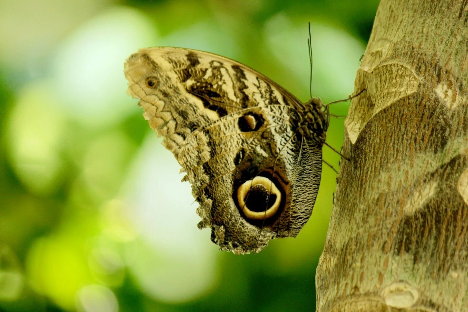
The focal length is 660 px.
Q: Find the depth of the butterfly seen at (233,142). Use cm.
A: 22.2
